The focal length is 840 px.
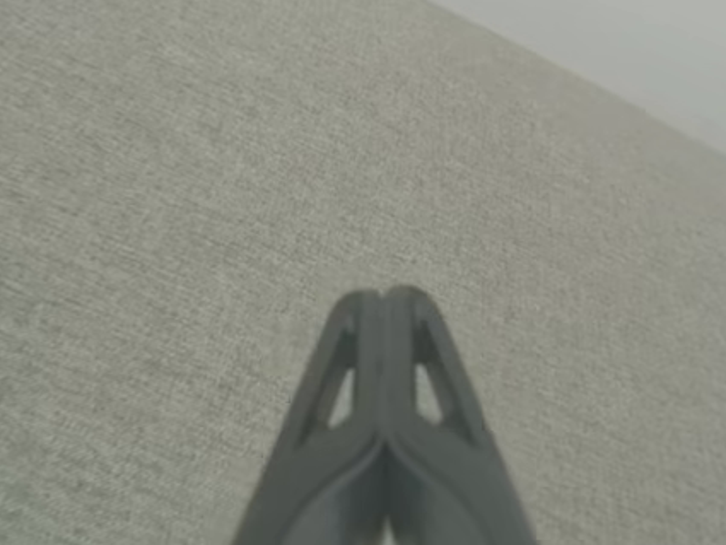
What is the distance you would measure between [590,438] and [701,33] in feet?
1.618

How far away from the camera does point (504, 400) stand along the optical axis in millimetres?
246

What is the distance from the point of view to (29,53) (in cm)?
26.6

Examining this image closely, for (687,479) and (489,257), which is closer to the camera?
(687,479)

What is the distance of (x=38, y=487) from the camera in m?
0.181

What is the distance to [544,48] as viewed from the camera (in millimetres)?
663

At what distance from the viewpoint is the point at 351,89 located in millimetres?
330

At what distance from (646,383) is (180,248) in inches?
6.23

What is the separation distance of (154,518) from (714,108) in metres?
0.618

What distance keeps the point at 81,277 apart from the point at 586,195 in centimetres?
21.5

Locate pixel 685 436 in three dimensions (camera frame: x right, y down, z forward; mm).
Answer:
(106, 54, 267)

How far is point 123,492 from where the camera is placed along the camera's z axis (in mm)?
187

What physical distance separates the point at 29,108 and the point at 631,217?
23.7 cm

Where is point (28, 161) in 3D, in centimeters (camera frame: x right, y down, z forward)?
(-9.2, -3.1, 23.5)

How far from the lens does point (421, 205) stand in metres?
0.294

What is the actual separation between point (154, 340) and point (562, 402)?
12.3cm

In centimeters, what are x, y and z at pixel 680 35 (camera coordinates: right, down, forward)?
(25.1, -18.8, 63.6)

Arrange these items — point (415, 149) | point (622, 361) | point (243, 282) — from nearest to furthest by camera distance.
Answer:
point (243, 282), point (622, 361), point (415, 149)

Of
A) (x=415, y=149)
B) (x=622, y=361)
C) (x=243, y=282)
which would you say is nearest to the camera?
(x=243, y=282)

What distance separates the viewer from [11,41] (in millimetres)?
266

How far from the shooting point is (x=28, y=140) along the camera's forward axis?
0.241m

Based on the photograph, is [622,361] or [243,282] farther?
[622,361]
